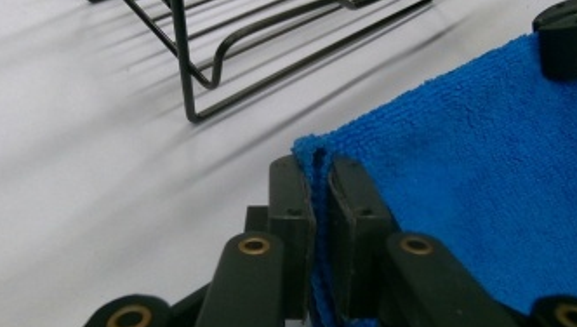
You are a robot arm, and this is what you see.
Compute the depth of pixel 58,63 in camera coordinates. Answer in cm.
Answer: 17.9 centimetres
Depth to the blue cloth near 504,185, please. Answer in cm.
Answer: 14.6 centimetres
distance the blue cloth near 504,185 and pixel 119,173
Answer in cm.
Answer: 15.3 centimetres
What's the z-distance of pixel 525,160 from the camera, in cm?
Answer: 14.8 centimetres
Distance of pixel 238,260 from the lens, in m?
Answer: 0.065 metres
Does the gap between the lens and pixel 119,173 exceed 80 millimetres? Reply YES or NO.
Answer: YES
